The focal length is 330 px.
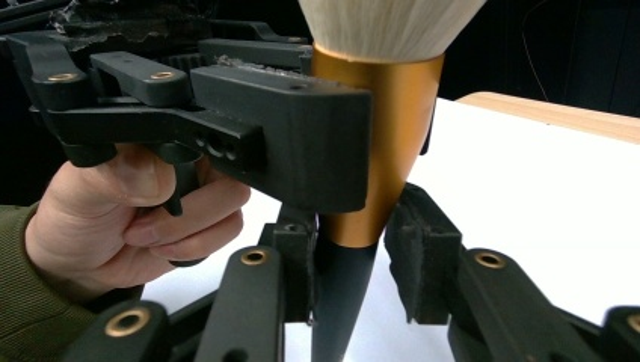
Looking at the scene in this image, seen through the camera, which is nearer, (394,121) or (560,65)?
(394,121)

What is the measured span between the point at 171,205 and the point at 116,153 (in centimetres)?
2.8

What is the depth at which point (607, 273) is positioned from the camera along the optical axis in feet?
0.709

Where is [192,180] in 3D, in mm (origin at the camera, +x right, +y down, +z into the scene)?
(-62, 0, 160)

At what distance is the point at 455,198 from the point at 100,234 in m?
0.289

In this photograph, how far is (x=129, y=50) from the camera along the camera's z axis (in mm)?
122

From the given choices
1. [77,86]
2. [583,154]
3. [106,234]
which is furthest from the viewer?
[583,154]

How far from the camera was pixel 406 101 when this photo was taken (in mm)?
66

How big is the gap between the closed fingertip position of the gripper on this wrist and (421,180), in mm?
269

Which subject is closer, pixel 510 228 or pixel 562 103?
pixel 510 228

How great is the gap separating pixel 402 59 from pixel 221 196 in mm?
117

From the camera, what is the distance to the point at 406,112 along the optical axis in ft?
0.222

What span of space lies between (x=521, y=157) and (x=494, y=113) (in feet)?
0.397

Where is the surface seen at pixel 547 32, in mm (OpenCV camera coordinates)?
(792, -517, 1133)

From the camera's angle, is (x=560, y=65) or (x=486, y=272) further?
(x=560, y=65)

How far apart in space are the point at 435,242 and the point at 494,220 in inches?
9.80

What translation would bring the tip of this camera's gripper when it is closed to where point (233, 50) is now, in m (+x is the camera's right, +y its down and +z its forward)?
(-0.041, -0.055, 0.010)

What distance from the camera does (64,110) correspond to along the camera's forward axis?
0.092m

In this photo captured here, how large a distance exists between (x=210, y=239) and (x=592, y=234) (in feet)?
0.891

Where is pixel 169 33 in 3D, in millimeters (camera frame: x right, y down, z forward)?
(-59, -58, 129)

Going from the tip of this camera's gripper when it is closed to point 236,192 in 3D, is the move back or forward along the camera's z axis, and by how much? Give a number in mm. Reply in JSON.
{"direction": "forward", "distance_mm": 47}

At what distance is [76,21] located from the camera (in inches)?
4.49

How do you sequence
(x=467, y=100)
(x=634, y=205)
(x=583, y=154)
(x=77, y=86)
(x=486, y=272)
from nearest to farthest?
(x=486, y=272) → (x=77, y=86) → (x=634, y=205) → (x=583, y=154) → (x=467, y=100)

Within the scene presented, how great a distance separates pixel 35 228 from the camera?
147mm

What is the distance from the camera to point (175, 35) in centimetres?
13.0

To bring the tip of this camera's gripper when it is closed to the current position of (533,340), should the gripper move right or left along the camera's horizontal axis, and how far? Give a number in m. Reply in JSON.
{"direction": "right", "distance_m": 0.023}

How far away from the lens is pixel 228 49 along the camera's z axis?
123 mm
